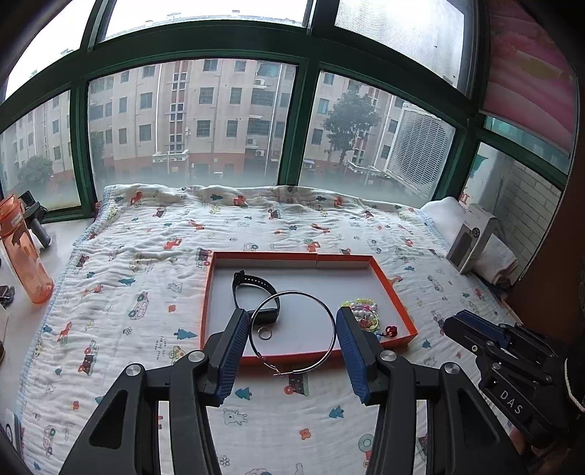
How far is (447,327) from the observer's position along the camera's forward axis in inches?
5.82

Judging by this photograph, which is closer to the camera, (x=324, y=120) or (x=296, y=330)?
(x=296, y=330)

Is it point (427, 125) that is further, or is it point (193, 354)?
point (427, 125)

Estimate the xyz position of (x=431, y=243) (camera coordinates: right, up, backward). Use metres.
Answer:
(0.409, 0.032, -0.577)

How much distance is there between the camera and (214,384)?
2.65 inches

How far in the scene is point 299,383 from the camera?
24.1cm

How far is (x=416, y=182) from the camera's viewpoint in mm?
706

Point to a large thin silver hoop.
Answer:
(293, 295)

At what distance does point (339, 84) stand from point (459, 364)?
0.674 m

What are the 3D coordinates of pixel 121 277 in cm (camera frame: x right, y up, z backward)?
(-29.9, -4.1, -30.7)

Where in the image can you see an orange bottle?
(26,252)

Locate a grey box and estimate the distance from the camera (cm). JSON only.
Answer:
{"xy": [472, 241], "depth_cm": 43.7}

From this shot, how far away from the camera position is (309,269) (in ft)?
1.352

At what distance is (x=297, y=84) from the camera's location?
1.399ft

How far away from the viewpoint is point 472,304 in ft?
1.283

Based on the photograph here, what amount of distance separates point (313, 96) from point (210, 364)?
0.584 m

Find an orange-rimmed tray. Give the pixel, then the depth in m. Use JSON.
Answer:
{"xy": [263, 256], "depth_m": 0.388}

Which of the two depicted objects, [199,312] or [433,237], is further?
[433,237]

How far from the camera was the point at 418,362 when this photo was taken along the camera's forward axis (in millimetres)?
276

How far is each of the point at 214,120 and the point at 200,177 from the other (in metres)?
0.160

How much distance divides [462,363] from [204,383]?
406 millimetres

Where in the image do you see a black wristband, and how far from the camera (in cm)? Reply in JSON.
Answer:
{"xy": [252, 280], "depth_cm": 35.4}
